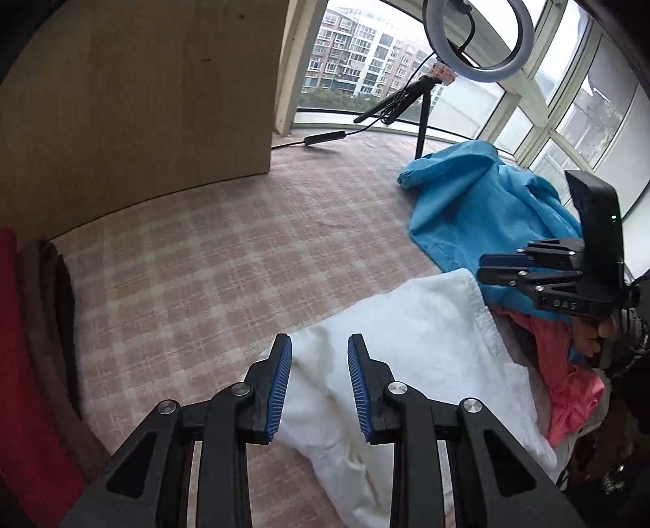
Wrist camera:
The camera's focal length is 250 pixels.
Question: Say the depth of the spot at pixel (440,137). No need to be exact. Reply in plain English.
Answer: That's 21 inches.

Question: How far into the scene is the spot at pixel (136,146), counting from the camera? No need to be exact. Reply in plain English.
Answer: The spot at pixel (136,146) sits about 7 inches away.

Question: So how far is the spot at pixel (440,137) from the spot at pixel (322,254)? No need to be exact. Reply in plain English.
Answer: Looks like 21 inches.

